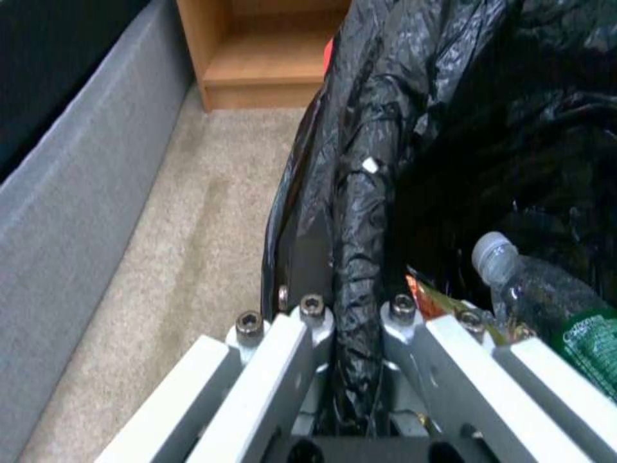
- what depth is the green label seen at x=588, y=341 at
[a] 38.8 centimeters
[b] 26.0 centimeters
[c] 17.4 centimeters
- c
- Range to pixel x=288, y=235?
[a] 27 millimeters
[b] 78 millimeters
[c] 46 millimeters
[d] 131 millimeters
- d
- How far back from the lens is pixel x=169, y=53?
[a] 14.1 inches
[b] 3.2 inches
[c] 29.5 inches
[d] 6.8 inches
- c
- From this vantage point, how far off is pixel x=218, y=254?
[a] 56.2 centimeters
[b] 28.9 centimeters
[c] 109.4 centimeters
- a
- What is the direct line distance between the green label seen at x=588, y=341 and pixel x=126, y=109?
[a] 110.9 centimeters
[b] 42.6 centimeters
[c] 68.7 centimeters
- c
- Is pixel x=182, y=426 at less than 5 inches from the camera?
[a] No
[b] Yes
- b
